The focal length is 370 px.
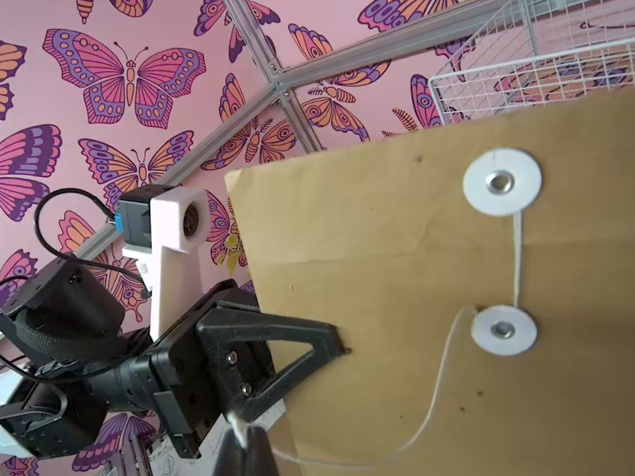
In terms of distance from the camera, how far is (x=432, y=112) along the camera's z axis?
646 millimetres

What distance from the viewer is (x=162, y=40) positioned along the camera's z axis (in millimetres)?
695

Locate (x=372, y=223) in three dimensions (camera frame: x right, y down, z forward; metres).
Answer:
(0.022, -0.006, 0.175)

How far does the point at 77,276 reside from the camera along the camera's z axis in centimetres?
22.8

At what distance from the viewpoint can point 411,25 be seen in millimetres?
536

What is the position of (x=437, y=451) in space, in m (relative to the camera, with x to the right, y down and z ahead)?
(0.061, 0.107, 0.218)

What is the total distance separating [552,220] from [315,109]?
740 mm

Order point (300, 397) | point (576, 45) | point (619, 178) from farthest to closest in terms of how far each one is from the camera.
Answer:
point (576, 45) > point (300, 397) > point (619, 178)

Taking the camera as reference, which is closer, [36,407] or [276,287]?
[276,287]

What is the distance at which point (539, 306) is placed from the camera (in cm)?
17.2

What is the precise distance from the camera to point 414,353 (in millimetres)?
195

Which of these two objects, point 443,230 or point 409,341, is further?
point 409,341

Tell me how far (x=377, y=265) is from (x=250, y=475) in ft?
0.389

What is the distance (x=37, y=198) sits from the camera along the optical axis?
0.609m

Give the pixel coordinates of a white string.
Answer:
[435, 401]

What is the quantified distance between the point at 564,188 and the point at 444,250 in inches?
1.73

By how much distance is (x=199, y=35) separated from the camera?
73.6 centimetres

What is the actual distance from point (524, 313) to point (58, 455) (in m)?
0.324
